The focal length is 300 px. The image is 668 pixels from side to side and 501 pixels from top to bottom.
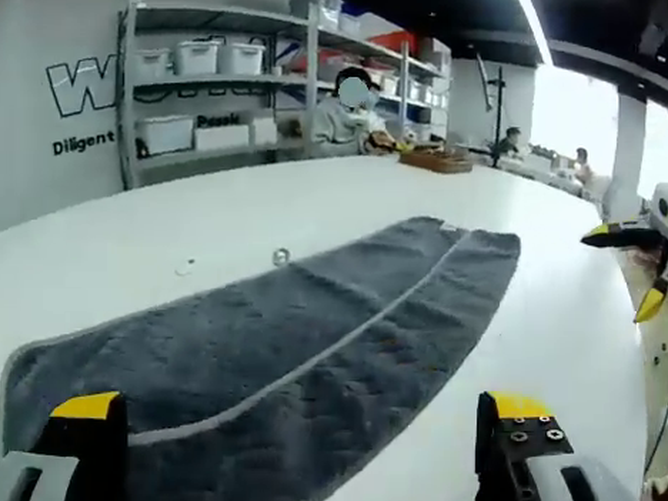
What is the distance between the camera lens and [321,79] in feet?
9.108

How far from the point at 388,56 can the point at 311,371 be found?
150.56 inches

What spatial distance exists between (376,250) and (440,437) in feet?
0.960

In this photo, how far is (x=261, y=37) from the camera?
2390 mm

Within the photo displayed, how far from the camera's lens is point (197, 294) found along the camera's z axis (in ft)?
0.998

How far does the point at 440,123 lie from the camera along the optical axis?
4.371m

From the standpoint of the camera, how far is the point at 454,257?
1.385ft

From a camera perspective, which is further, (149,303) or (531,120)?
(531,120)

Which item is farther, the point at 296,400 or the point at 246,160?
the point at 246,160

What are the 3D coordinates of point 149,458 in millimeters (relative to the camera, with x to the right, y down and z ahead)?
(-102, 120, 118)

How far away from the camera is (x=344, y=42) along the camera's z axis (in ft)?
8.546

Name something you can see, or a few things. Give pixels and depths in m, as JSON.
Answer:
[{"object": "broad white worktop", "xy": [266, 216], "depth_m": 0.560}, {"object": "long dark grey towel", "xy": [266, 351], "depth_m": 0.239}]

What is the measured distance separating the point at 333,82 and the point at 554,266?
112.44 inches

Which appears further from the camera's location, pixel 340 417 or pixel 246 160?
pixel 246 160

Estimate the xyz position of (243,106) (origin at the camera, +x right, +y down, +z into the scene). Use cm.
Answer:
(-83.4, -140.0, 258.5)

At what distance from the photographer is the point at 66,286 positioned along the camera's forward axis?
0.292 m

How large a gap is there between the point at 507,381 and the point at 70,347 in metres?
0.410

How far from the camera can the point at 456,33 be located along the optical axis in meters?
3.846
